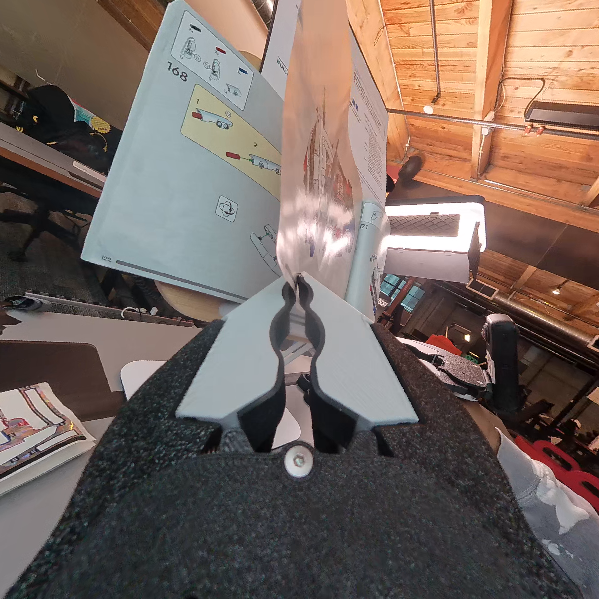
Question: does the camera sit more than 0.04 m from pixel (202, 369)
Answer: yes

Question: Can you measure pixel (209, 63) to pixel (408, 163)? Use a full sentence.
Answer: distance from pixel (209, 63) to pixel (408, 163) is roughly 4.61 m

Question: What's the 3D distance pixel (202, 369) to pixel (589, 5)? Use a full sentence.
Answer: The actual distance between pixel (202, 369) and pixel (589, 5) is close to 3.37 m.

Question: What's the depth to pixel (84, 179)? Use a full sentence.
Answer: The range from the camera to pixel (84, 179) is 1.19 m.

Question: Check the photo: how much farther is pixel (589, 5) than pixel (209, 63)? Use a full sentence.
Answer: The camera's distance to pixel (589, 5) is greater than its distance to pixel (209, 63) by 1.57 m.

